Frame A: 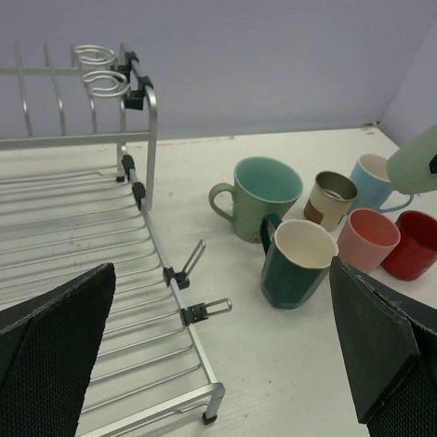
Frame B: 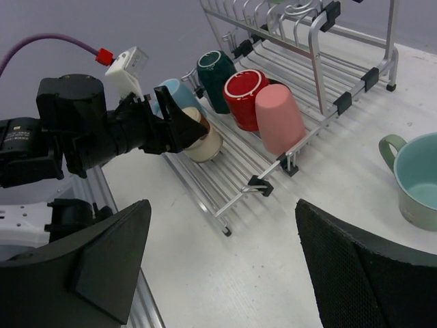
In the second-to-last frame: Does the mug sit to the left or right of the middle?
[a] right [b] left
[a] right

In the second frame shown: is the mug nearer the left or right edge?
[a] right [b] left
[a] right

